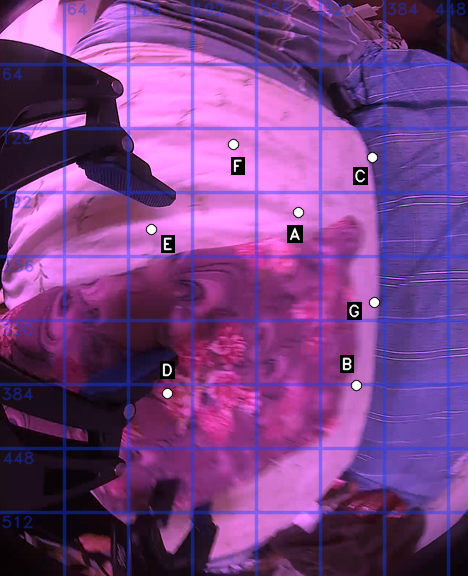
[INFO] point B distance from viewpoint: 12.4 in
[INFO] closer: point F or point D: point D
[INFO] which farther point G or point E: point G
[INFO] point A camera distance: 7.5 in
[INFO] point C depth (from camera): 13.3 in
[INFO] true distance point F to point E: 3.7 in
